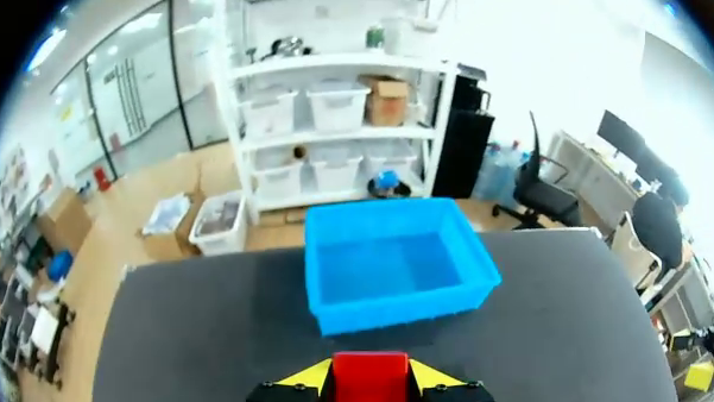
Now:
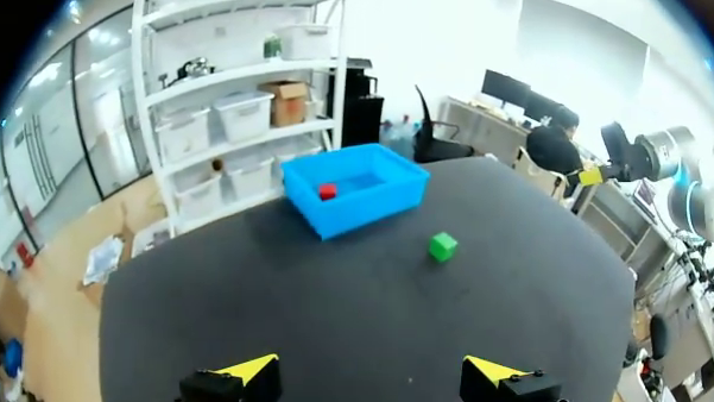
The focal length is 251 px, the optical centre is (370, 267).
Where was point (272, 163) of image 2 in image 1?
[360, 162]
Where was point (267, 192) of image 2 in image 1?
[351, 190]
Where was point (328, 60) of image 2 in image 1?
[438, 62]
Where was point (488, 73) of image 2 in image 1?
[607, 114]
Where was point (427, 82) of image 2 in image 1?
[542, 111]
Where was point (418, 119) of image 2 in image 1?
[528, 149]
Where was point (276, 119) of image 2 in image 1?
[371, 116]
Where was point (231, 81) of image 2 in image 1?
[328, 66]
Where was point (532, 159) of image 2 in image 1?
[635, 232]
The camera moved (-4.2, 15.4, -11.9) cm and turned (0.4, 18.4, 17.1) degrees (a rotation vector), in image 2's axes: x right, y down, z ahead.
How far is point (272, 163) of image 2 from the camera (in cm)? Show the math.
Same point in image 1: (360, 162)
Lens distortion: too large to triangulate
Depth ≈ 141.5 cm
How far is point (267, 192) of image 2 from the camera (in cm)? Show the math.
Same point in image 1: (351, 190)
Lens distortion: too large to triangulate
Depth ≈ 146.5 cm
